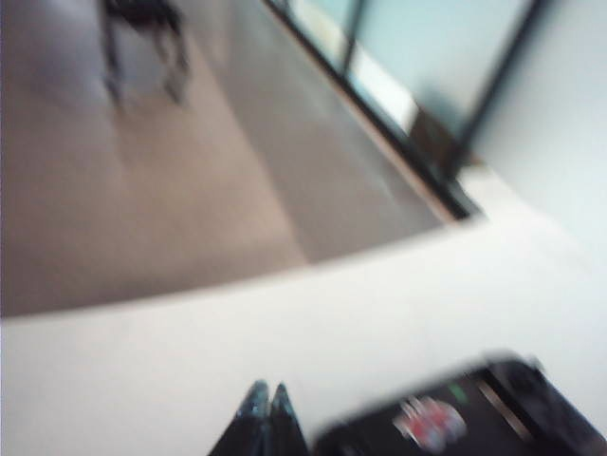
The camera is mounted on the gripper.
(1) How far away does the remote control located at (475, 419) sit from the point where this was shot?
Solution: around 0.330 metres
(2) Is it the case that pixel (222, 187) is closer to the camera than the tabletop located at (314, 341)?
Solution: nope
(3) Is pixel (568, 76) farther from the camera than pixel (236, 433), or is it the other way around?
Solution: pixel (568, 76)
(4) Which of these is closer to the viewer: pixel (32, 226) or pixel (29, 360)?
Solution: pixel (29, 360)
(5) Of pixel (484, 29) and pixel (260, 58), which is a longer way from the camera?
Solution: pixel (260, 58)
